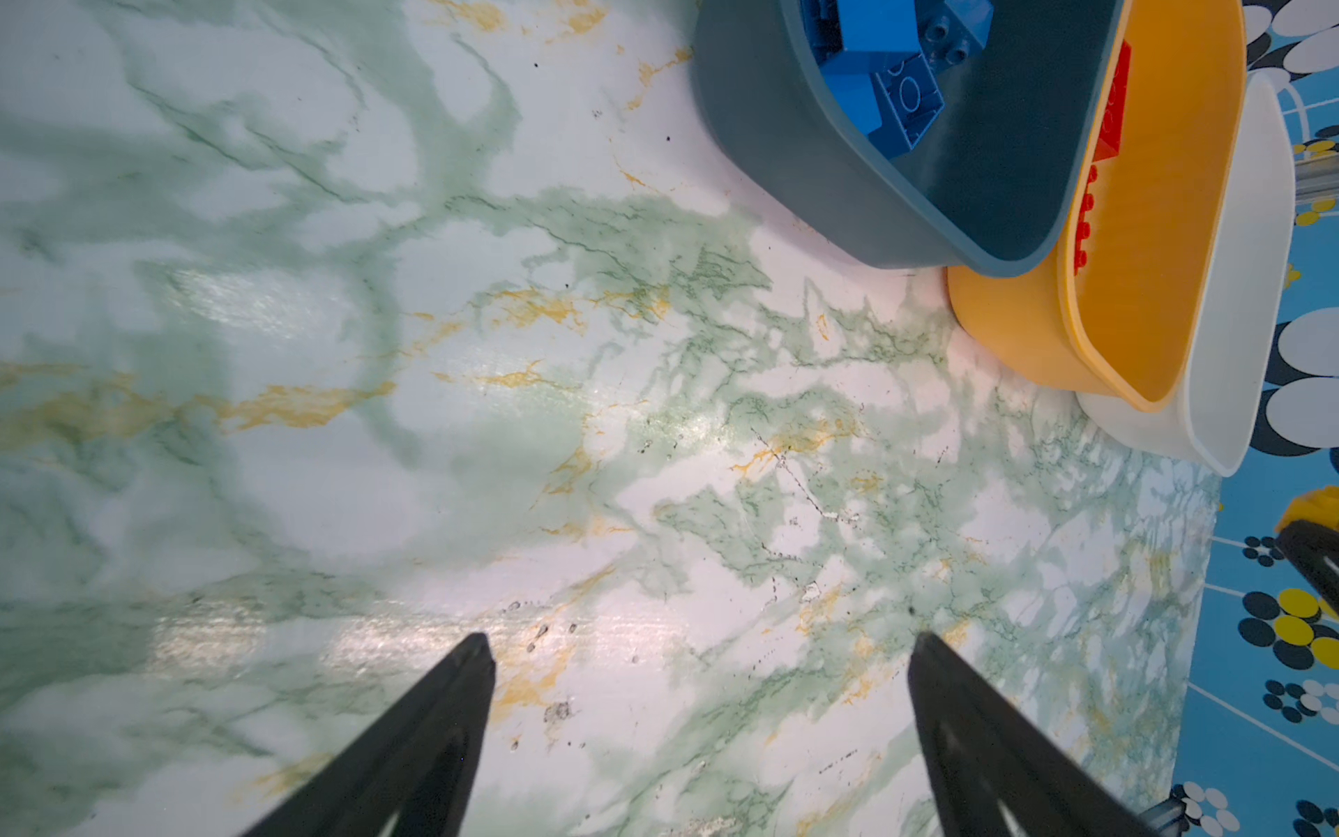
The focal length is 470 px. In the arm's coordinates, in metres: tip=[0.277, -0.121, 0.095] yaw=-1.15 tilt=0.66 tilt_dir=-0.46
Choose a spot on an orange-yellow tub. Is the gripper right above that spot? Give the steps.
Orange-yellow tub: at (1164, 169)
Going straight down, the gripper lands at: (570, 527)
Error right in the image ~ 0.381 m
Error up in the image ~ 0.169 m
Image right, in the arm's axes = (cos(yaw), sin(yaw)) = (cos(-1.15), sin(-1.15)) = (0.408, -0.913)
Image up, in the arm's axes = (-sin(yaw), cos(yaw)) = (0.913, 0.408)
Move = error right * image right + error up * image up = 0.381 * (0.408, -0.913) + 0.169 * (0.913, 0.408) = (0.310, -0.279) m
New position = tip + move = (0.277, -0.121) + (0.310, -0.279) = (0.587, -0.400) m
Distance to move = sqrt(0.310**2 + (-0.279)**2) = 0.417 m
Lined up (within 0.02 m)? 0.417 >= 0.02, so no
